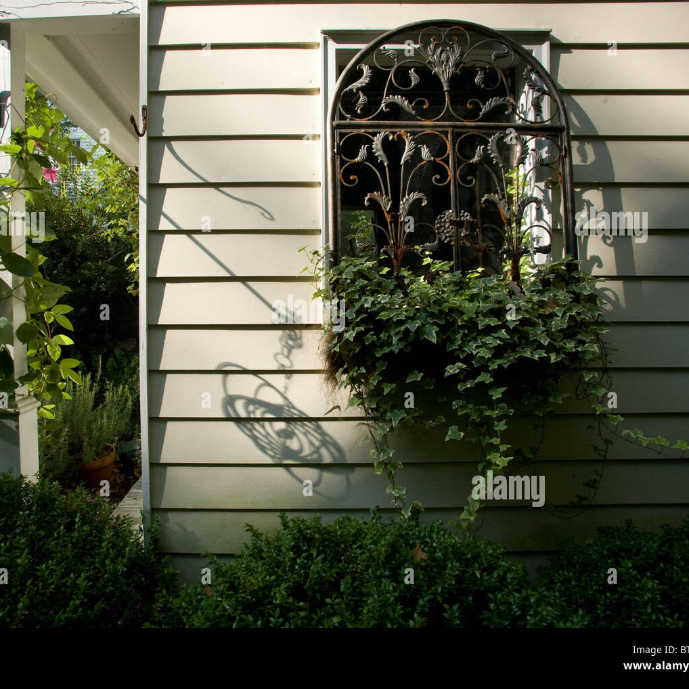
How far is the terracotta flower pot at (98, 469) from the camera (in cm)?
359.2
